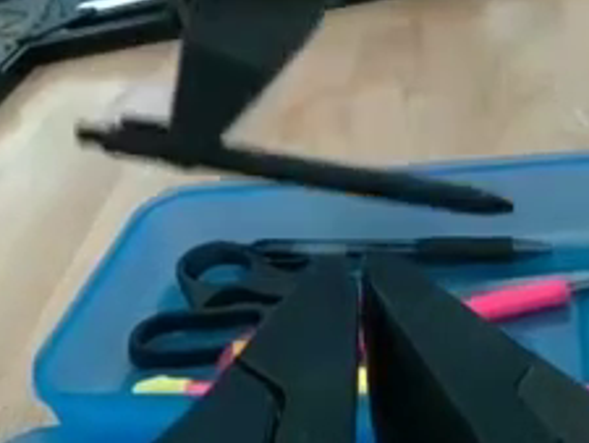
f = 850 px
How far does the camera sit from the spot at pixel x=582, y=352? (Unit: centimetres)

30.7

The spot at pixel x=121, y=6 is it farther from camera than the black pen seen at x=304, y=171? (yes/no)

Yes

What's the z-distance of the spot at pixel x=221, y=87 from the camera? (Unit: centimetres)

26.5

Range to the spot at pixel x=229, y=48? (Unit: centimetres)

26.1

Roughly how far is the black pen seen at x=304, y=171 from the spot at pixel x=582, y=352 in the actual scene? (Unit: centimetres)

11.9

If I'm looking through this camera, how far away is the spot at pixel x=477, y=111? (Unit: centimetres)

48.4

